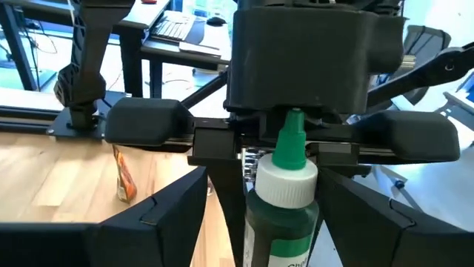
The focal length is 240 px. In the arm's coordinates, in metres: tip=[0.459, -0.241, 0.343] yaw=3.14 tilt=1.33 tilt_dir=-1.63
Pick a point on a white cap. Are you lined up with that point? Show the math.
White cap: pixel (286, 182)
Spot straight below the gripper: (261, 177)
Gap right in the picture: about 0.008 m
Gap up in the picture: about -0.008 m
Picture right, in the arm's axes = (cos(yaw), sin(yaw)) = (cos(3.14), sin(3.14)) = (-1.000, 0.002)
Picture up, in the arm's axes = (-sin(yaw), cos(yaw)) = (-0.002, -1.000)
Move = gap right * picture right + gap up * picture up = 0.008 * (-1.000, 0.002) + (-0.008) * (-0.002, -1.000) = (-0.008, 0.008) m
Target = tip + move = (0.459, -0.241) + (-0.008, 0.008) = (0.451, -0.233) m
Length of the move = sqrt((-0.008)^2 + 0.008^2) = 0.011 m
Lined up (within 0.02 m)? 0.011 < 0.02, so yes
